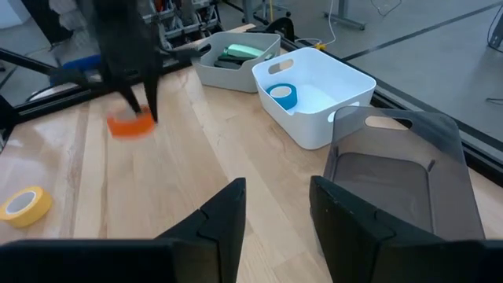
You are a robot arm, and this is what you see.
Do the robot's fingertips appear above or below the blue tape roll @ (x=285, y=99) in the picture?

below

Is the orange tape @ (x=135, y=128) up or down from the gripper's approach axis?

down

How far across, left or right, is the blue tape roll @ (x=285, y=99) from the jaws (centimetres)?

right: 5.3 cm

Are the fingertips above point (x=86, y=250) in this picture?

yes

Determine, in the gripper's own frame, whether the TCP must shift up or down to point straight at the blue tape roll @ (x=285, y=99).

down

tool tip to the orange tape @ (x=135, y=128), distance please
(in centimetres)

28.3 cm

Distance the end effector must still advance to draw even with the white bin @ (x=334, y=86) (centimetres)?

39.7 cm

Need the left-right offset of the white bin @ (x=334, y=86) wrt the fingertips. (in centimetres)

right: 14.7 cm

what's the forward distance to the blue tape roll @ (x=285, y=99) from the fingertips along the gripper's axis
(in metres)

0.387 m

